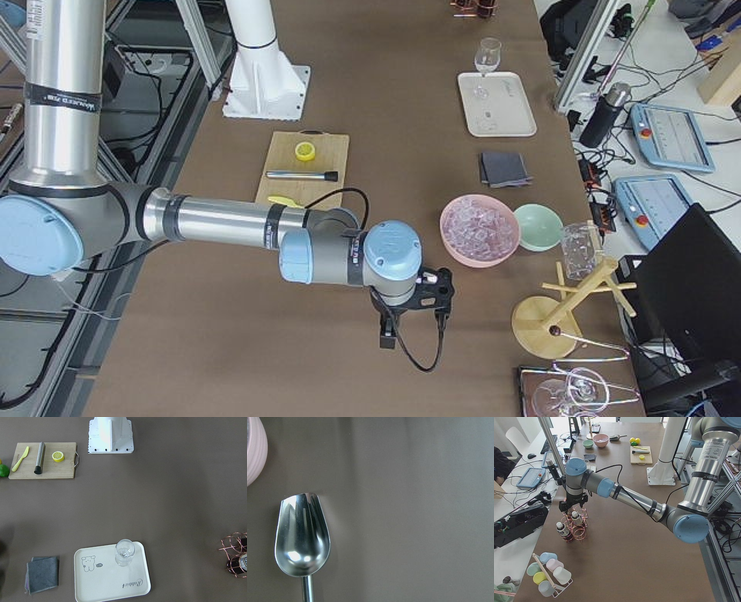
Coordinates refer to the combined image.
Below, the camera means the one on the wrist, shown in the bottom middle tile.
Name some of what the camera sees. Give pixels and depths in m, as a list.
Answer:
- steel scoop (302, 540): 0.317 m

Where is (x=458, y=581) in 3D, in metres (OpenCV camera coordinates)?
(0.159, 0.132, 0.322)

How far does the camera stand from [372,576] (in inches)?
13.05

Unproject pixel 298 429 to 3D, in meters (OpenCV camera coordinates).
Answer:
(-0.142, -0.156, 0.348)

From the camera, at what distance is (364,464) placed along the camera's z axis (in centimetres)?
33.8

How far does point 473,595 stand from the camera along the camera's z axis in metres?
0.320

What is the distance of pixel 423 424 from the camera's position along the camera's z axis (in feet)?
1.094

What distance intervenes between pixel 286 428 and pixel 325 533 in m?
0.221

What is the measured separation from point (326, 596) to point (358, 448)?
288 mm

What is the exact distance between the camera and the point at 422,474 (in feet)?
1.087

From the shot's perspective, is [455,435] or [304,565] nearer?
[304,565]

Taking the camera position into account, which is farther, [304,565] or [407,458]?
[407,458]

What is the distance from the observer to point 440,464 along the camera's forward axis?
12.98 inches

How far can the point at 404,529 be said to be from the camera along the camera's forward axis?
331mm

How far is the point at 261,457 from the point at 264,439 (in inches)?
1.26

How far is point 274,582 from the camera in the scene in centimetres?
34.2

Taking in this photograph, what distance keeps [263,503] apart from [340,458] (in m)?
0.176

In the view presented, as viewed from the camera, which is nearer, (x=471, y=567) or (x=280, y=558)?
(x=280, y=558)
